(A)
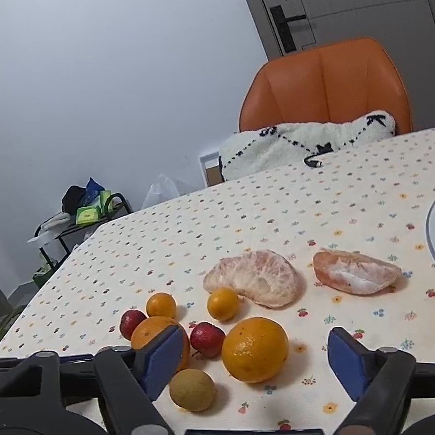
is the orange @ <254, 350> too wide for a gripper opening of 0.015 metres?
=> Yes
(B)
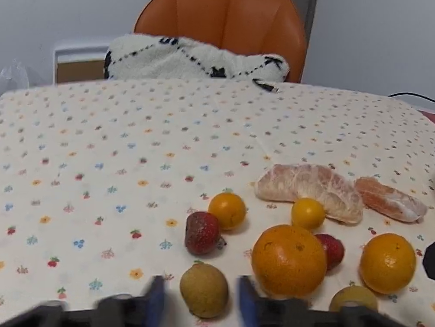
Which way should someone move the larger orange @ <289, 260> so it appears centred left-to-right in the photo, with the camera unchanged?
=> Left
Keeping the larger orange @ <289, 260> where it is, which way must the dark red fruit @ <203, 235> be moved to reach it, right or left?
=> Right
